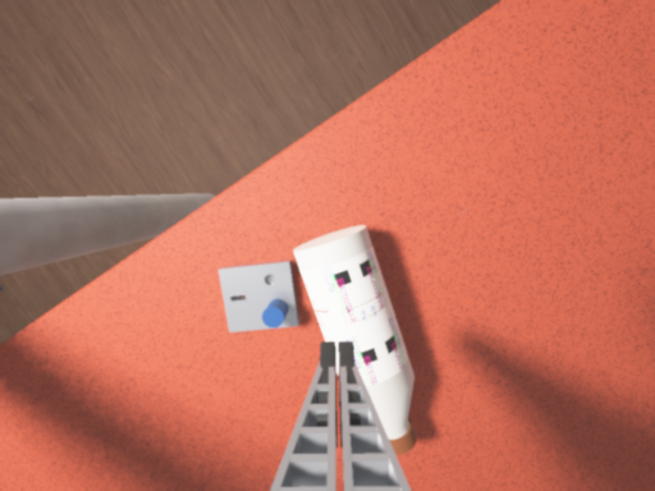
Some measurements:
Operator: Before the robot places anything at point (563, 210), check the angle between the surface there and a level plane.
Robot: 0 degrees.
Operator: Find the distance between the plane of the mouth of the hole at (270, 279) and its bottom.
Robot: 0.006 m.
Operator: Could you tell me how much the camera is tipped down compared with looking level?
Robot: 80 degrees.
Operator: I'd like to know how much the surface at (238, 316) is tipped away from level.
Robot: 0 degrees.
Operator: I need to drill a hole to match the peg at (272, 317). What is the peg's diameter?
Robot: 0.018 m.
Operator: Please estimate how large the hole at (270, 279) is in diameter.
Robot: 0.010 m.
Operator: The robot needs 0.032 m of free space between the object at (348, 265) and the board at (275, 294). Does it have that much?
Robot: No.
